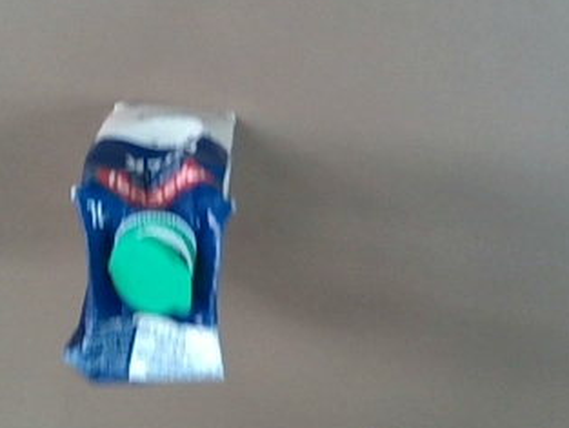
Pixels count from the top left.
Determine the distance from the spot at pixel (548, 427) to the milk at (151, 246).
around 38.0 cm
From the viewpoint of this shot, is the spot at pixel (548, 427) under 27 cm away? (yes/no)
no
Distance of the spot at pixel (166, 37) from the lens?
around 41.2 cm
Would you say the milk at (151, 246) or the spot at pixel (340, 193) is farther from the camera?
the spot at pixel (340, 193)
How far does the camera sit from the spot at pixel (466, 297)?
around 47.9 cm
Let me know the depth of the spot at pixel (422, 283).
around 47.3 cm
